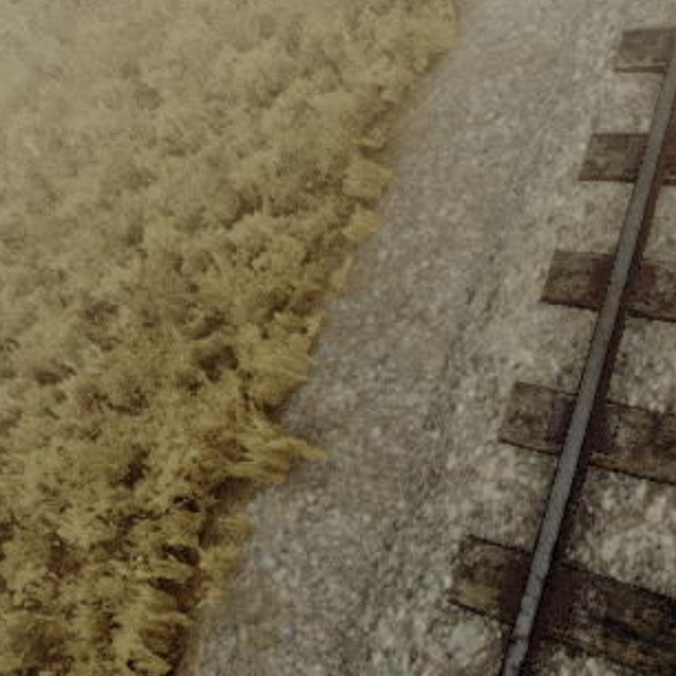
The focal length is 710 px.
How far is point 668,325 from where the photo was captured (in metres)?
4.43

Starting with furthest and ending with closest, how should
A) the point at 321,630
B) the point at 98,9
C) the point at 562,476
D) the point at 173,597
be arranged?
the point at 98,9, the point at 173,597, the point at 321,630, the point at 562,476

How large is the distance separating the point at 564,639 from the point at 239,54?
22.0 ft

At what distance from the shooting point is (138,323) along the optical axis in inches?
254

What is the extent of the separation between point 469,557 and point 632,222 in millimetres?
2389

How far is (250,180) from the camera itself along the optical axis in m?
6.86

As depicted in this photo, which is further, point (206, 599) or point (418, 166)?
point (418, 166)

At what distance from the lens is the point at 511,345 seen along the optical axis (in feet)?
15.5

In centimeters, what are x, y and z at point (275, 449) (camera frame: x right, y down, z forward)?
(-46, 83, 515)

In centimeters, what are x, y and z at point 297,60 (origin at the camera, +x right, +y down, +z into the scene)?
(-44, -299, 788)

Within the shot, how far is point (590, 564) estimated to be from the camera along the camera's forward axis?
391 cm

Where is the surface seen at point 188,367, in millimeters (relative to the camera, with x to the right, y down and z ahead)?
(-1324, 286, 6276)

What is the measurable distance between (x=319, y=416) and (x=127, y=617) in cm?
207

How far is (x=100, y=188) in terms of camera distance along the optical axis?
25.0 ft

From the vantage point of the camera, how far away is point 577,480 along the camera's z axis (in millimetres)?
4079

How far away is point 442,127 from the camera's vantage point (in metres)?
6.18

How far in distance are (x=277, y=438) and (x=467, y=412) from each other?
145 centimetres

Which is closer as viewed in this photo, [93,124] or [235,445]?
[235,445]

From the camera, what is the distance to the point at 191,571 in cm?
546

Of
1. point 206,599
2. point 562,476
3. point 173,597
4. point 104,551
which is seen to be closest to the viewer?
point 562,476

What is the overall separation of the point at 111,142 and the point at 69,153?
1.13m

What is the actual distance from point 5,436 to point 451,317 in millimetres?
4644

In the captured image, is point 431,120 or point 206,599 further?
point 431,120
